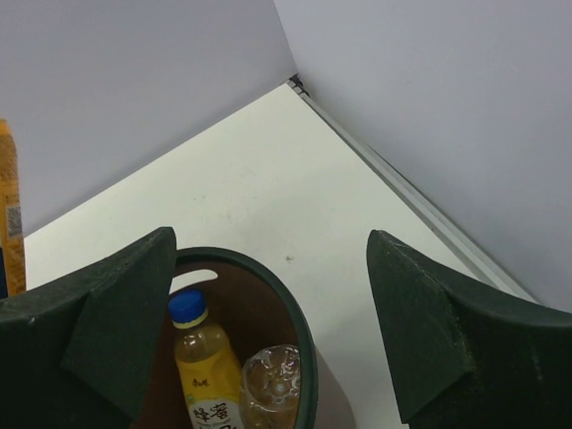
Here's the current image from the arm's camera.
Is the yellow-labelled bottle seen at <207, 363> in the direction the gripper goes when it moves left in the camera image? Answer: yes
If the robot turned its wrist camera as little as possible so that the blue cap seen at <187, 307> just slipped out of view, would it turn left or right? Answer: right
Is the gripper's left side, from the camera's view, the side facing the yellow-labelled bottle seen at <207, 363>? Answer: yes
